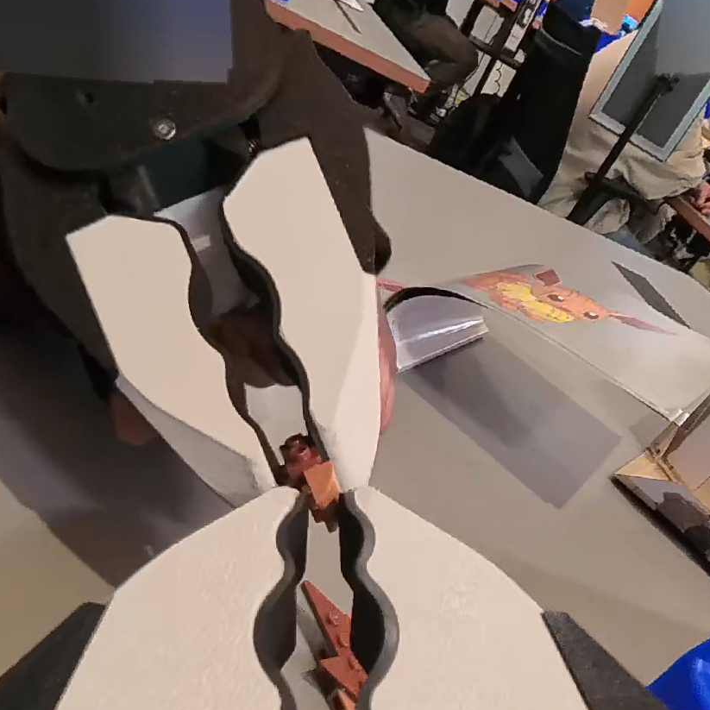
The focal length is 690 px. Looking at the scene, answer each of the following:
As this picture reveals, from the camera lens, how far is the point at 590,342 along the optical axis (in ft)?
1.128

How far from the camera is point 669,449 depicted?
44.0cm

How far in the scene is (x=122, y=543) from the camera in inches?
8.19

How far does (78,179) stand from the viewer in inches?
7.43

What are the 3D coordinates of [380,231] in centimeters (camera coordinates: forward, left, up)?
(20.7, -0.7, 3.0)

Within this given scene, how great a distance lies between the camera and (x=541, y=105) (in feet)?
8.308

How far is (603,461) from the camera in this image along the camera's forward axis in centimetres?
41.3

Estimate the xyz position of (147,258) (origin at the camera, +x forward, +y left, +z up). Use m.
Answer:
(0.178, 0.050, 0.021)

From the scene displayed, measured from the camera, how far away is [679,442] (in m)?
0.436

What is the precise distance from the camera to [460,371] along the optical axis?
1.400 feet

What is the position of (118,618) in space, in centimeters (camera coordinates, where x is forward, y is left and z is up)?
(8.5, 3.1, -3.5)

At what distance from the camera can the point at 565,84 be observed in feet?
7.856
